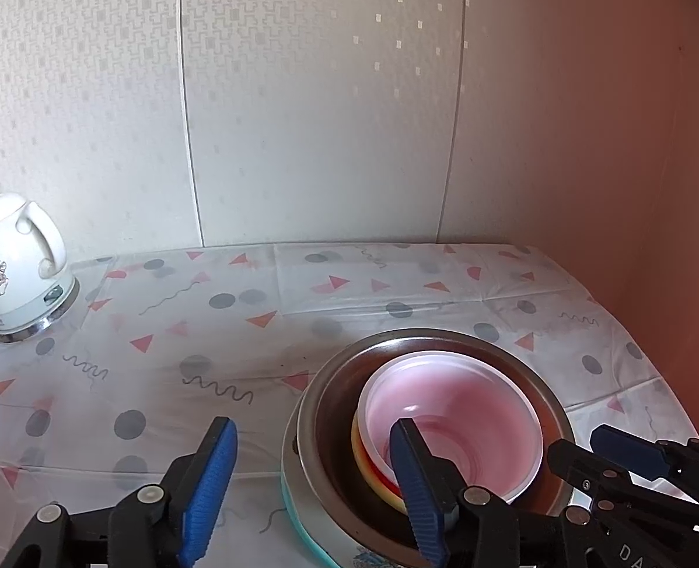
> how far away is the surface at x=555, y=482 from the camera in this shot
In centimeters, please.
16.1cm
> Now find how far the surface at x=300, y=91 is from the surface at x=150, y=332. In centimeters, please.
36.0cm
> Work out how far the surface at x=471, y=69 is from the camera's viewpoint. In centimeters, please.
47.0cm
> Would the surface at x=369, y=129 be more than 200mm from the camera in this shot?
Yes
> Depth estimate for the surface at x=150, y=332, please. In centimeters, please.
33.9cm
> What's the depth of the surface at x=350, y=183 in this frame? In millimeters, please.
528mm
